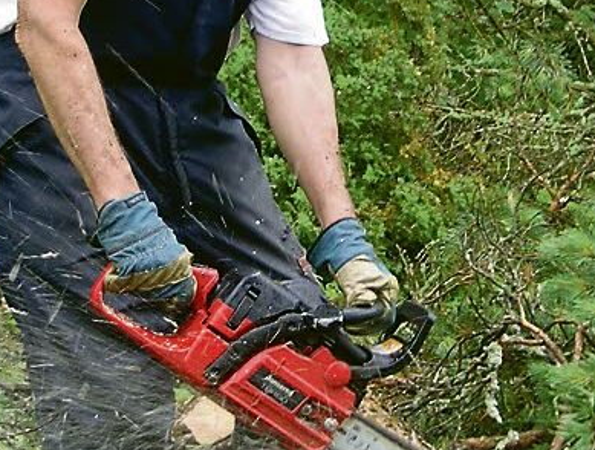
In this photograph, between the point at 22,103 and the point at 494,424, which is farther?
the point at 494,424

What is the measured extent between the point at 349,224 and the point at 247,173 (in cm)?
38

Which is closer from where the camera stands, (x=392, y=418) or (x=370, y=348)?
(x=370, y=348)

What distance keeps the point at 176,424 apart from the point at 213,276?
93 centimetres

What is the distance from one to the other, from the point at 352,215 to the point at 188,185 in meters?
0.44

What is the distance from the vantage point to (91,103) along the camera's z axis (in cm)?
220

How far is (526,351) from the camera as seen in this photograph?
2939mm

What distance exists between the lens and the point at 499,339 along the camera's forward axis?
9.43 ft

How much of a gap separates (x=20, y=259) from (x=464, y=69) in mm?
2525

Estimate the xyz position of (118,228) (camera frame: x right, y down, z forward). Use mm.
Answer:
(-382, 8, 2196)

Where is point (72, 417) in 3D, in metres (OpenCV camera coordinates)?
(-0.55, 0.47, 2.51)

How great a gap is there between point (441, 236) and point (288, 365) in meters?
1.65

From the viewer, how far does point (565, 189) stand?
3.38 m

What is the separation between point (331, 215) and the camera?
270 centimetres

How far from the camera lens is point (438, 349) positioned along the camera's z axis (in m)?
3.09

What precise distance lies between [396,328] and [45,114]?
3.26 feet

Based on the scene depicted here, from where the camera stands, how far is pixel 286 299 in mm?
2400

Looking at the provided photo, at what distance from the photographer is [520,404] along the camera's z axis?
306cm

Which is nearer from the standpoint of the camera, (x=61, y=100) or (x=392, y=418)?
(x=61, y=100)

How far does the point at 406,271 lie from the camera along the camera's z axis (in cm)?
392

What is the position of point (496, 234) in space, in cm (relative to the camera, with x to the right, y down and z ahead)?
(61, 3, 313)
